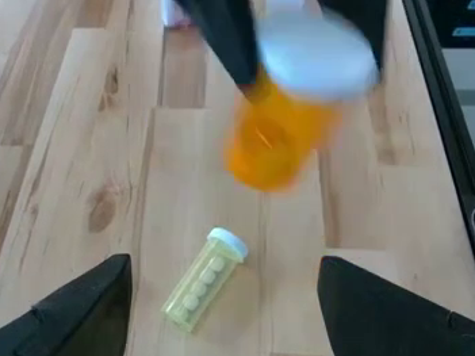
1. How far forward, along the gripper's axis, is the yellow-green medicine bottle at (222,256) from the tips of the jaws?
About 16.4 cm.
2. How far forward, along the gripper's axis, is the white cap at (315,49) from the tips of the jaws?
About 6.8 cm.
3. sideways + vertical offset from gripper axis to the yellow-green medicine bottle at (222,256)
Right: 0.8 cm; down: 7.8 cm.
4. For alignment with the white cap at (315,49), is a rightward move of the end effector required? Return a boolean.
True
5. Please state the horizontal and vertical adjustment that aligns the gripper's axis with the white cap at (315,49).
Right: 3.3 cm; up: 5.3 cm.
